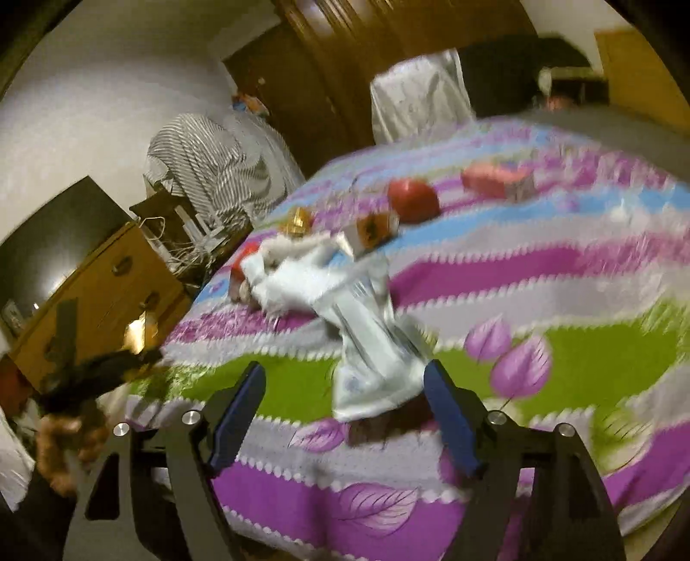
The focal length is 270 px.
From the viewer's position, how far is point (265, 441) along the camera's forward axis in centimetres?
16.5

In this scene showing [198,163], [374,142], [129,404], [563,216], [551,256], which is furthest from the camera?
[374,142]

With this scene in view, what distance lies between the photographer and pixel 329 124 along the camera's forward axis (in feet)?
7.421

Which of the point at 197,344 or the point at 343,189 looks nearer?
the point at 197,344

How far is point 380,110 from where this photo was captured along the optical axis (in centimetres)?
134.7

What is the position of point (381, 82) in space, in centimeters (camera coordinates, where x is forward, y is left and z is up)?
(124.9, -22.7, 132.5)

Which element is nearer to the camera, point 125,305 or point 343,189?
point 343,189

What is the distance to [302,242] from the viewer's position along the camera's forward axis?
357 millimetres

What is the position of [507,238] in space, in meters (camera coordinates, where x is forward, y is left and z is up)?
(0.240, -0.174, 0.060)

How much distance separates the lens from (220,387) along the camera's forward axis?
0.731 ft

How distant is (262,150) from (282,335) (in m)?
1.917

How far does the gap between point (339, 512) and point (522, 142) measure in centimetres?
80.6

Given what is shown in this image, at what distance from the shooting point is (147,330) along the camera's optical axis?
0.282m

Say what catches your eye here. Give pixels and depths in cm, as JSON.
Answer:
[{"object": "crumpled white plastic bag", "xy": [370, 345], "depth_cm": 14.5}, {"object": "striped bedspread", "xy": [560, 268], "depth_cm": 17.4}]

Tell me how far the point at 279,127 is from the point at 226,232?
1663mm

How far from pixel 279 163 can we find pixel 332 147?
0.803 metres

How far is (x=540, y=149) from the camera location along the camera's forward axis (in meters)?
0.416

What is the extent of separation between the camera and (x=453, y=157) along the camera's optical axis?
57.6 cm
